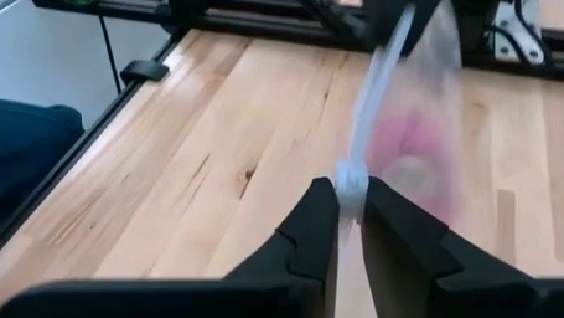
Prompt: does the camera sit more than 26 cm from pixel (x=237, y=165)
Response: Yes

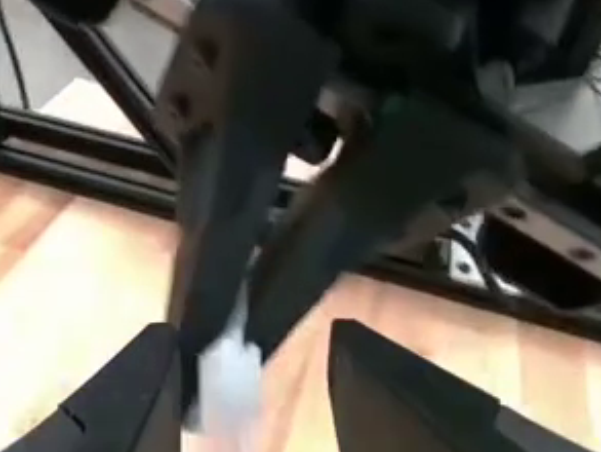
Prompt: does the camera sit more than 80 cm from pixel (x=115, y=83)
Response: No

